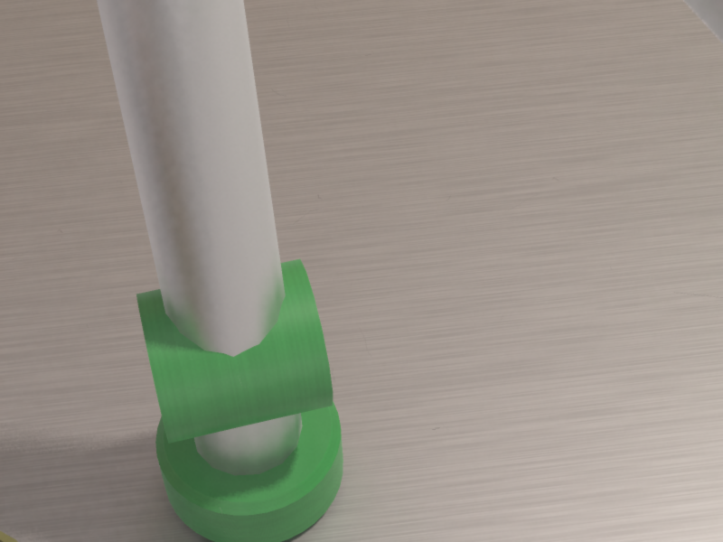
From the lens, the surface at <490, 378> is about 66 centimeters away.
Straight-line distance, the surface at <490, 378> to the surface at <401, 160>: 15 centimeters.
The direct distance between the surface at <632, 197> and the surface at <306, 369> works out to 27 centimeters.
Looking through the camera, the surface at <401, 160> is about 76 centimeters away.
The distance from the surface at <531, 269> to the surface at <619, 269> is 4 centimeters.
Of the surface at <168, 152> and the surface at <619, 269>, nearest the camera position is the surface at <168, 152>.
The camera is separated from the surface at <632, 197> by 73 centimeters.
